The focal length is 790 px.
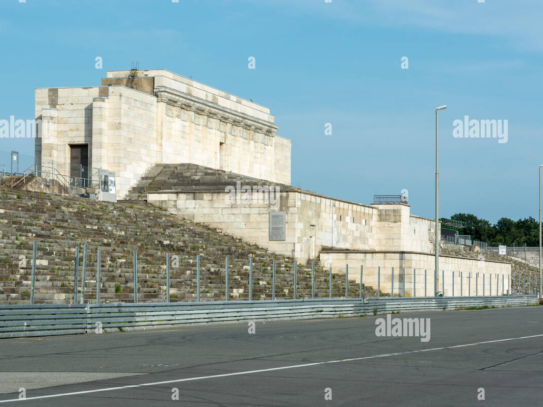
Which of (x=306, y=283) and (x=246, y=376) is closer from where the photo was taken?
(x=246, y=376)

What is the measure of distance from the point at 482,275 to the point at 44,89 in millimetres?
38130

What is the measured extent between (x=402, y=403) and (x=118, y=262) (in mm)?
22420

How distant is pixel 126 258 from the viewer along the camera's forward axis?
3301cm

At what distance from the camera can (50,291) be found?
26.1m

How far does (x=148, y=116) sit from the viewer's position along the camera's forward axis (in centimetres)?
5791

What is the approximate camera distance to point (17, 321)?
20939mm

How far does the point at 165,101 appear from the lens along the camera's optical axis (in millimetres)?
59243

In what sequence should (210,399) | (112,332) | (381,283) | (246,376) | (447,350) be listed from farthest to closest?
(381,283) → (112,332) → (447,350) → (246,376) → (210,399)

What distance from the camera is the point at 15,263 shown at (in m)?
26.6

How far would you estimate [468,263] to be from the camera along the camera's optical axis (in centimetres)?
6281

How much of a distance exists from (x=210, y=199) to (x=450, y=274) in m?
19.0

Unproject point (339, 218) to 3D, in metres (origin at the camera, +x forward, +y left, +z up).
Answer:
(57.94, -4.98, -1.08)

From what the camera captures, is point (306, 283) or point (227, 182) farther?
point (227, 182)

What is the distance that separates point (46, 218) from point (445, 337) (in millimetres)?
20022

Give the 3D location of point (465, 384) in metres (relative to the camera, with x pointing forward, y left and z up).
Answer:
(12.46, -3.05, -2.85)

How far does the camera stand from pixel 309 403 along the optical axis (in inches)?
412

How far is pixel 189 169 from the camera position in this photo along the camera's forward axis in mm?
56812

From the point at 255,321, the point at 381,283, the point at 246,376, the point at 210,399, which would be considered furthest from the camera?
the point at 381,283

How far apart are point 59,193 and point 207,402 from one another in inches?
1460

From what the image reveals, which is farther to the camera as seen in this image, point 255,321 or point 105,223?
point 105,223

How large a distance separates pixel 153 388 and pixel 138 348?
7112 millimetres

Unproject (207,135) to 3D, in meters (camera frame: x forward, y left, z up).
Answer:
(64.89, 5.22, 5.59)
